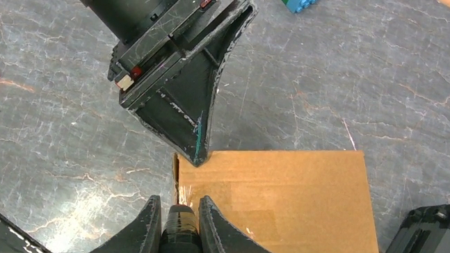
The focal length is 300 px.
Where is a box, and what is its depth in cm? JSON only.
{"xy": [290, 196], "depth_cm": 24.3}
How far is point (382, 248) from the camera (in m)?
0.431
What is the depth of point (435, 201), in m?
0.450
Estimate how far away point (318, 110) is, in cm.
46.7
